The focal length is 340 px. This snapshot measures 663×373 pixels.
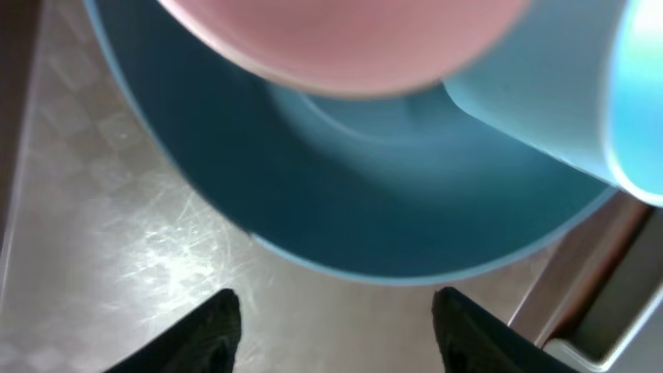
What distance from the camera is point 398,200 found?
0.493 ft

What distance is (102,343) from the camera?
15.8cm

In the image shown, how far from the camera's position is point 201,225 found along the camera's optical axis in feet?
0.490

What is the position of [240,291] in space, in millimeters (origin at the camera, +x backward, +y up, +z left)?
(-166, -52, 46)

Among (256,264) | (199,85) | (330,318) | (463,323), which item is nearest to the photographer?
(463,323)

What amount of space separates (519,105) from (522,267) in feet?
0.478

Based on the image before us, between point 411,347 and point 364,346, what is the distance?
0.107 feet

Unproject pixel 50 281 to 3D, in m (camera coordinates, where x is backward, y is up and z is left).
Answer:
(-0.142, -0.040, 0.121)

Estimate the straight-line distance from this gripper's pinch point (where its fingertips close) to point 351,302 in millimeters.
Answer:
95

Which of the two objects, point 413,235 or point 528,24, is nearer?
point 528,24

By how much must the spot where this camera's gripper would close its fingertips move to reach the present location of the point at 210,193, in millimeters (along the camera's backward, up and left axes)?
(-1, 32, 34)

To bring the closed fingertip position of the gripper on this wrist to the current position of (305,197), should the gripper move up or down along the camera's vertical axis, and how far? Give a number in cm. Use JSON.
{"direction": "up", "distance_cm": 3.0}

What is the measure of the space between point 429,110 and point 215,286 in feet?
0.426

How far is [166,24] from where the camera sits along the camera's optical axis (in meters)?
0.093

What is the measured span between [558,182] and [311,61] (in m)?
0.133

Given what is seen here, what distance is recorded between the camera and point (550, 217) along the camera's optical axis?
13.6cm

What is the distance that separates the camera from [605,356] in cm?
21.0

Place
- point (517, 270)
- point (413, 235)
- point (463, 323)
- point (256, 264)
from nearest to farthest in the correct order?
1. point (463, 323)
2. point (413, 235)
3. point (256, 264)
4. point (517, 270)

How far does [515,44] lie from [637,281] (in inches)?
8.32

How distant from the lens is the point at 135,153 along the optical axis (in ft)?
0.436

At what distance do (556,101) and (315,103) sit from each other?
0.281 feet

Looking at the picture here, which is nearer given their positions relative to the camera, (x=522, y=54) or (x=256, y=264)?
(x=522, y=54)

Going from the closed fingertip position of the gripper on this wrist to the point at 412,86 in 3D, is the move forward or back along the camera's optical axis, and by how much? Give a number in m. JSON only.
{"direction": "back", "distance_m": 0.037}

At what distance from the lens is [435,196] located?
15.3 cm

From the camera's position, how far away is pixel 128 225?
14.2 cm

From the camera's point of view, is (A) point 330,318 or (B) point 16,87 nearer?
(B) point 16,87

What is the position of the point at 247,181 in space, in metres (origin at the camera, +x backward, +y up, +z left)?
(-0.110, 0.002, 0.028)
